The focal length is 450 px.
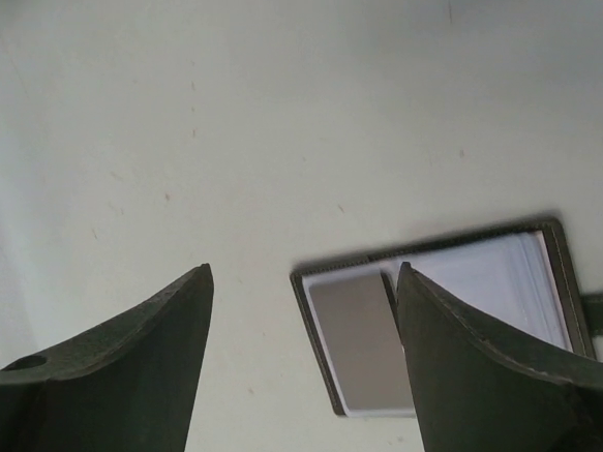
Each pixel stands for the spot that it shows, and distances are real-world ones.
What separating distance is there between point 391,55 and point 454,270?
118 millimetres

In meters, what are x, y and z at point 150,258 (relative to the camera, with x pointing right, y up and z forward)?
(-0.123, -0.026, 0.365)

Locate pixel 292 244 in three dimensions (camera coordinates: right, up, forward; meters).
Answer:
(-0.006, -0.012, 0.291)

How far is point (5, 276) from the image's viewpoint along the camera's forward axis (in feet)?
1.641

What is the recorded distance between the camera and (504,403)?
70 mm

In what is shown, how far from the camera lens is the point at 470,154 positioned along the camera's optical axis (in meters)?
0.223

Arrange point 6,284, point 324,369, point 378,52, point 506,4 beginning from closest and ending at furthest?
1. point 506,4
2. point 378,52
3. point 324,369
4. point 6,284

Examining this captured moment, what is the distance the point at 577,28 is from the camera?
0.619 ft

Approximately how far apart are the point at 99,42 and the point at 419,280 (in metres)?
0.321

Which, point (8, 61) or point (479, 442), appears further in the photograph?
point (8, 61)

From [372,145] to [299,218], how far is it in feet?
0.222

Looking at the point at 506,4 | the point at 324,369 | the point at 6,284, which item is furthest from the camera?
the point at 6,284

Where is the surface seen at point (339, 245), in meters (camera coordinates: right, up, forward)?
(0.023, -0.012, 0.273)

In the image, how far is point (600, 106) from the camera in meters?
0.191

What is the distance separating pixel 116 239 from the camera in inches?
15.07

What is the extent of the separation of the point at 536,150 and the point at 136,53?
27.2 cm

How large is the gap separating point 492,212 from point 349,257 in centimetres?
8.7

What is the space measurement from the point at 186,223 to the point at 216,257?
35 millimetres

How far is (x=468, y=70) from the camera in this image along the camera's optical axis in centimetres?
21.5

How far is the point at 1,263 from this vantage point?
498 millimetres

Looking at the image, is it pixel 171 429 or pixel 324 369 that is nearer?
pixel 171 429

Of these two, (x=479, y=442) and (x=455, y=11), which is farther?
(x=455, y=11)

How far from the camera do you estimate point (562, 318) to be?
0.216 metres
